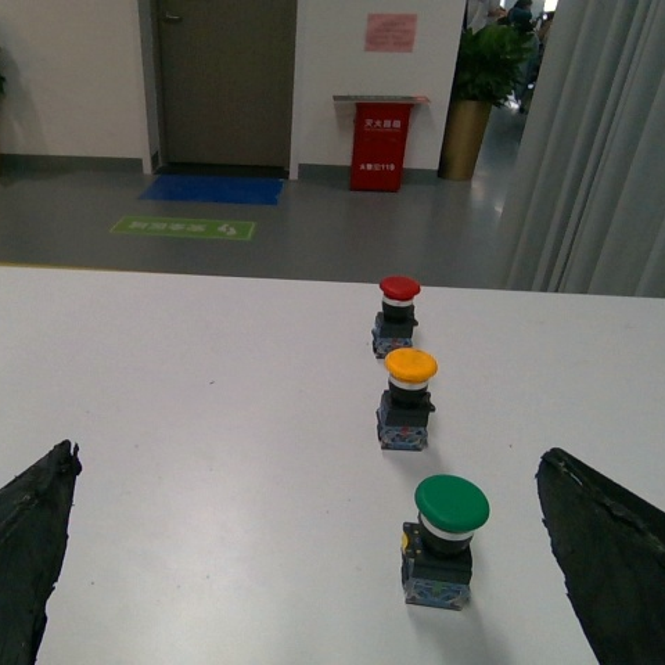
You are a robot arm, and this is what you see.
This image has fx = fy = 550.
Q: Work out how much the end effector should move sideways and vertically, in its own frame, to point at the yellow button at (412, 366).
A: right 106 millimetres and down 145 millimetres
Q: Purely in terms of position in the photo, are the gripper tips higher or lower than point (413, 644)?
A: higher
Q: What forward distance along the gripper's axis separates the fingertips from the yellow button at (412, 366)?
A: 258 millimetres
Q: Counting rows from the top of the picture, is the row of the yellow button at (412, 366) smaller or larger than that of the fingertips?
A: smaller
